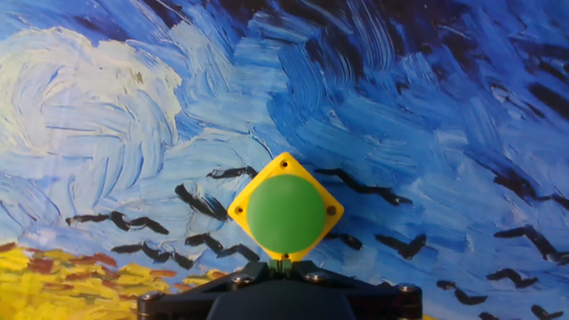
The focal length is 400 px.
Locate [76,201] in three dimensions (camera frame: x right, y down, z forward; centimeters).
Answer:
(-19.0, 4.1, 36.5)

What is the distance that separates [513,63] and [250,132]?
0.794ft

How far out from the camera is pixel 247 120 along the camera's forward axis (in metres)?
0.363

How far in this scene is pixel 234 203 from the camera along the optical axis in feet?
1.000

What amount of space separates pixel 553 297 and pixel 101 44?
46.4 cm

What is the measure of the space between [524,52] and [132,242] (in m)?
0.390

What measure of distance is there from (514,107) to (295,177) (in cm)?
21.7

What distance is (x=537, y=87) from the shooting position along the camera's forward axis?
358mm

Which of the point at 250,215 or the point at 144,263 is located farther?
the point at 144,263

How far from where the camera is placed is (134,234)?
36.4 centimetres

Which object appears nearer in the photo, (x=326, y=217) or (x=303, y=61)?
(x=326, y=217)

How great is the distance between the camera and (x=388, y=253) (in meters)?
0.360

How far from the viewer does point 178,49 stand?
0.364m

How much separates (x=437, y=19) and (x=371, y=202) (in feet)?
0.570

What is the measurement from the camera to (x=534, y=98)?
14.10 inches

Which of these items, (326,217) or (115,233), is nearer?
(326,217)

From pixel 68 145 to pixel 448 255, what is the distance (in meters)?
0.355

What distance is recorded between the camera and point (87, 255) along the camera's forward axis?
1.196 feet

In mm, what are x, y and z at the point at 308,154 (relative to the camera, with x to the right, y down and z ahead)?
(20, -2, 362)

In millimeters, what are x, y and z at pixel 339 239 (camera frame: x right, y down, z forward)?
(47, 75, 361)

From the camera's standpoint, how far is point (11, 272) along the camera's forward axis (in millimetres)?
365
